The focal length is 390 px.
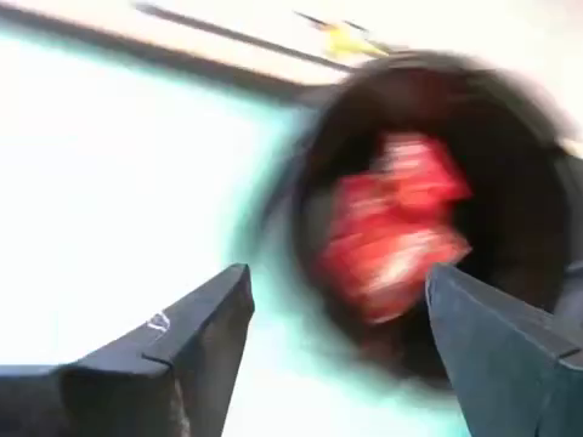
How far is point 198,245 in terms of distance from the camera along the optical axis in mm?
331

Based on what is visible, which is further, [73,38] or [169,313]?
[73,38]

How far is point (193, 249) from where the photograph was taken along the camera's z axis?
1.085ft

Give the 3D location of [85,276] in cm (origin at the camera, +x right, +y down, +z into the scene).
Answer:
(-16.5, 4.6, 32.4)

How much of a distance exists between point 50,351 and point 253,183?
0.206 metres

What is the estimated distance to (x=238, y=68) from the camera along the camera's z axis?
0.355 meters

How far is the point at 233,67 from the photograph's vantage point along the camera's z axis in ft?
1.165

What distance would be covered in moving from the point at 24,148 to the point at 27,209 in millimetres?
52

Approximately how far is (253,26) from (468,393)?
14.24 inches

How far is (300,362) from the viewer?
321 millimetres

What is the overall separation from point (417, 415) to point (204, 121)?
304 millimetres

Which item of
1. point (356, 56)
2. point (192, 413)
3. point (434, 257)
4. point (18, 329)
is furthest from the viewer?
point (356, 56)

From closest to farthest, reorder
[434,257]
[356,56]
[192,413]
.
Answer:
[192,413], [434,257], [356,56]

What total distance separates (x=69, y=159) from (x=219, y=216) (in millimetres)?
133

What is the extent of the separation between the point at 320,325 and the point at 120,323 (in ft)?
0.521

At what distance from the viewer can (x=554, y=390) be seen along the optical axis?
0.059m

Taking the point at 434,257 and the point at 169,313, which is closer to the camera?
the point at 169,313

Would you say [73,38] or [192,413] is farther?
[73,38]

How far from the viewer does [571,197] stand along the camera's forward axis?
239 millimetres

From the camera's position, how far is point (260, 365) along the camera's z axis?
319mm

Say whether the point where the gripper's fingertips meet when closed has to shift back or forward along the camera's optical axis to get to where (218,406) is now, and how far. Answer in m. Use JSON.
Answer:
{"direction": "back", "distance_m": 0.029}

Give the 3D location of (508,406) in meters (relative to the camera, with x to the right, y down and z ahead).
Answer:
(0.040, 0.035, 0.071)

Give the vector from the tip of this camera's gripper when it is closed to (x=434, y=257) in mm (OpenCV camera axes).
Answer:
(76, 7, 142)

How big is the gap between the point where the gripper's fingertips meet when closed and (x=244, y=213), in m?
0.236

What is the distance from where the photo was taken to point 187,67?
35.4 cm

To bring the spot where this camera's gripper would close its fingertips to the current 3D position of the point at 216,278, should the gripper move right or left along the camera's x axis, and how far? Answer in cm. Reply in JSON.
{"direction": "left", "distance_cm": 3.3}

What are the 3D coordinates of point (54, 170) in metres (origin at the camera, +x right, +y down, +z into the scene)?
(-0.196, -0.040, 0.336)
